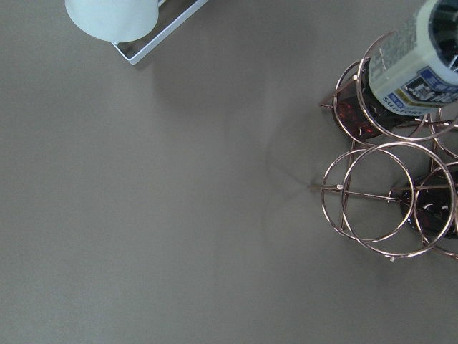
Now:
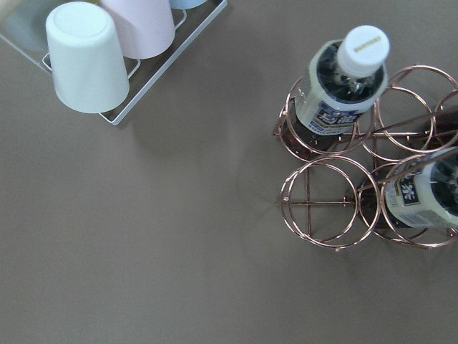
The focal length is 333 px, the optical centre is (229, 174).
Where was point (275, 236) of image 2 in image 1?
[301, 224]
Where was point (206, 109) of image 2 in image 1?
[244, 61]
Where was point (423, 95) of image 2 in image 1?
out of view
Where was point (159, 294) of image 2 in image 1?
[158, 269]
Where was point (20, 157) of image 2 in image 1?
[16, 86]
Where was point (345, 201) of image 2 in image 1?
[390, 196]
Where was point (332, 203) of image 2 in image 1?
[375, 197]
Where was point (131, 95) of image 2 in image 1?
[156, 30]
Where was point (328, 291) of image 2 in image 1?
[352, 295]
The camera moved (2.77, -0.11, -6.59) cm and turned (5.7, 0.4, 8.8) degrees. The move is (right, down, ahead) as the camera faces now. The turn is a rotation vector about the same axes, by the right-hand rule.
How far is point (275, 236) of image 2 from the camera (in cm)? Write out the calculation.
Match in image 1: (301, 224)
Lens distortion: small
Without the rotation = (301, 224) rotated by (-5.7, -0.4, -8.8) degrees = (309, 247)
Disparity in x = 309 - 275 = 34 px
Pixels from centre = 309 - 229 = 80 px
Depth = (focal length * move right - pixels from centre * move ahead) / disparity = (333 * 2.77 - 80 * (-6.59)) / 34 = (922.41 - (-527.2)) / 34 = 1449.61 / 34 = 42.6 cm
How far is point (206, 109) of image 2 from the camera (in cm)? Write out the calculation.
Match in image 1: (244, 61)
Lens distortion: small
Without the rotation = (244, 61) rotated by (-5.7, -0.4, -8.8) degrees = (227, 96)
Disparity in x = 227 - 206 = 21 px
Pixels from centre = 227 - 229 = -2 px
Depth = (focal length * move right - pixels from centre * move ahead) / disparity = (333 * 2.77 - (-2) * (-6.59)) / 21 = (922.41 - 13.18) / 21 = 909.23 / 21 = 43.3 cm
